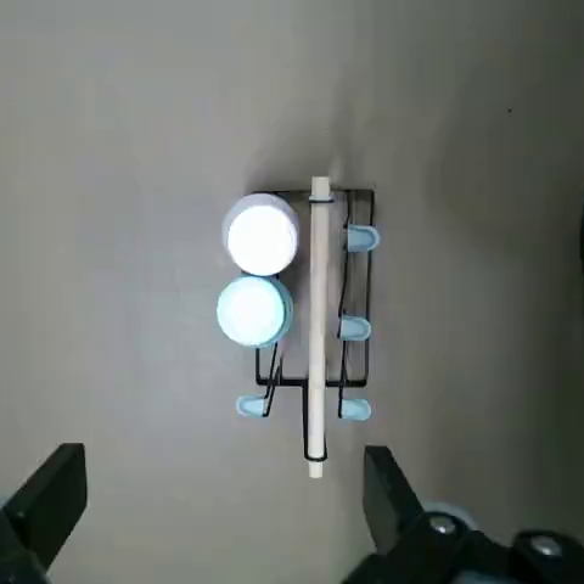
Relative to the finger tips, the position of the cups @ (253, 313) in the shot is higher.
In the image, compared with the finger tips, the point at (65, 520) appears lower.
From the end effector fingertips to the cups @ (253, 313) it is 0.240 m.
